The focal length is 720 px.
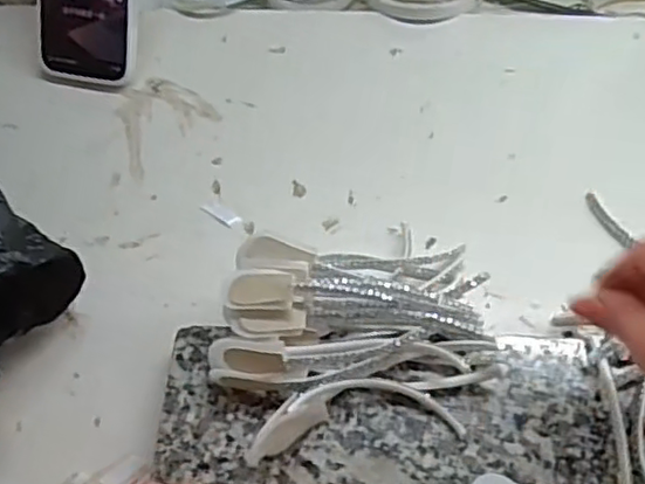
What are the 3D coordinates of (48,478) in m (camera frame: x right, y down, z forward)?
(-0.166, 0.144, 0.420)

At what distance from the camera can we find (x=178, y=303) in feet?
1.61

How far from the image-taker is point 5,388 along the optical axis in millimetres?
459

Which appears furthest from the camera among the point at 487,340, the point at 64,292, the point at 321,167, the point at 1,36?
the point at 1,36

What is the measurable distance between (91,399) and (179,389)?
70 millimetres

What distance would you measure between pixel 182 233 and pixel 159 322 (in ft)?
0.24

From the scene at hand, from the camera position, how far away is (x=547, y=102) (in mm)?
572

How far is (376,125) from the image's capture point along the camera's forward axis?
1.863 ft

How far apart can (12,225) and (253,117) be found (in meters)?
0.21

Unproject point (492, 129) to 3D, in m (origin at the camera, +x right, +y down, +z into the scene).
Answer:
(0.128, -0.082, 0.562)

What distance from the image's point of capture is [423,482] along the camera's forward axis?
384mm

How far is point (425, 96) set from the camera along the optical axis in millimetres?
581

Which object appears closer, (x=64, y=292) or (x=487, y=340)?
(x=487, y=340)

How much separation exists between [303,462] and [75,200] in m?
0.27

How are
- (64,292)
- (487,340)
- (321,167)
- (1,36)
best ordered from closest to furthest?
(487,340)
(64,292)
(321,167)
(1,36)

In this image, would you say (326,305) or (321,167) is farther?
(321,167)

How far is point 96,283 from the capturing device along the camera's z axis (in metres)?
0.50

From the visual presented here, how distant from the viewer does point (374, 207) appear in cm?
52.6

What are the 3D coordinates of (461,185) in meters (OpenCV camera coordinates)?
(0.101, -0.038, 0.534)

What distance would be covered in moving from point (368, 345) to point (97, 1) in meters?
0.36

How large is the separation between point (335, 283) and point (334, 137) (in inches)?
7.10

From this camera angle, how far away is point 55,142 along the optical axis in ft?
1.89
